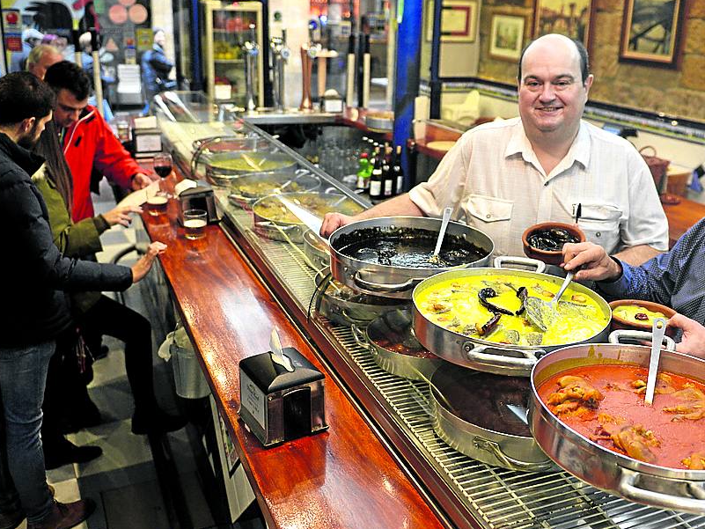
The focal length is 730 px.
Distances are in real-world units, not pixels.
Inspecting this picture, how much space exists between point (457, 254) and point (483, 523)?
0.95 meters

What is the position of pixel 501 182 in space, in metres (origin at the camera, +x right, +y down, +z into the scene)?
(0.58, -0.32, 2.82)

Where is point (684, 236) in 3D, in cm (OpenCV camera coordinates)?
(104, -9, 224)

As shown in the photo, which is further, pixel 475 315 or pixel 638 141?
pixel 638 141

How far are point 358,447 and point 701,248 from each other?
1.17 metres

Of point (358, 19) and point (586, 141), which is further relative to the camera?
point (358, 19)

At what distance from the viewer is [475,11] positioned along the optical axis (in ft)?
32.1

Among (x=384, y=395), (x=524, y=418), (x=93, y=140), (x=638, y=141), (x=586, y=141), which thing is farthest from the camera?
(x=638, y=141)

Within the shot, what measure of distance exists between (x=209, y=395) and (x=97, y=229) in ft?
3.02

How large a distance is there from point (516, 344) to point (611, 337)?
0.23 metres

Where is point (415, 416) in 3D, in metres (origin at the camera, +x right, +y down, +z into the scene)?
(0.16, 0.38, 1.85)

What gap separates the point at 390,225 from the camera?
2.40 metres

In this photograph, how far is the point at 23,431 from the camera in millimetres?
3157

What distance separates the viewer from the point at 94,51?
7878mm

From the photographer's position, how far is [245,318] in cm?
285

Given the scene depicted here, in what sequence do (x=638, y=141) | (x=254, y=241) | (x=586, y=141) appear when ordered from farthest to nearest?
(x=638, y=141), (x=254, y=241), (x=586, y=141)

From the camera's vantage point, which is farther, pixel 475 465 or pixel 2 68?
pixel 2 68

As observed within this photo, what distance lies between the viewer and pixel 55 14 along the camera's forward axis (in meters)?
8.48

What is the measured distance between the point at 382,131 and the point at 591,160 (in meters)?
4.92

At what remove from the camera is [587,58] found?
2.60 m

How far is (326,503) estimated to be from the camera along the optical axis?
1.76m

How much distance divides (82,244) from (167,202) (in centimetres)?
115

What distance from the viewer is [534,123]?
2589 mm
